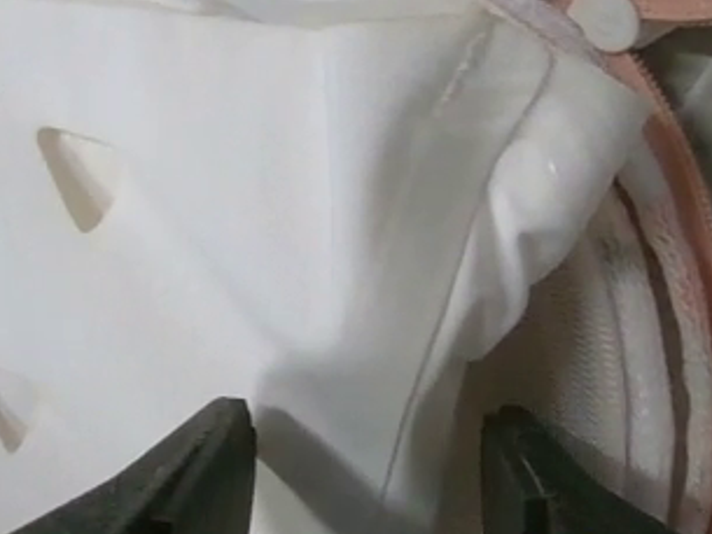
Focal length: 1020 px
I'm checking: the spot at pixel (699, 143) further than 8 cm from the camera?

yes

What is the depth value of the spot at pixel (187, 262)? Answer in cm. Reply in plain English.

The camera is 15.2 cm from the spot at pixel (187, 262).

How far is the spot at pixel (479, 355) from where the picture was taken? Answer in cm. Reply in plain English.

Looks like 13.5 cm.

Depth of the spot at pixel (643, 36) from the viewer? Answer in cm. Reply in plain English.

It's 13.2 cm away.

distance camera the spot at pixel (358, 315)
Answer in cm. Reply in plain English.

Somewhere near 13.2 cm.

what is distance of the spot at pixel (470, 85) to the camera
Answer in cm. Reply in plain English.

Depth: 12.5 cm.

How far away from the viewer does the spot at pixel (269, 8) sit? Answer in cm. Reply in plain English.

Estimated at 14.1 cm.

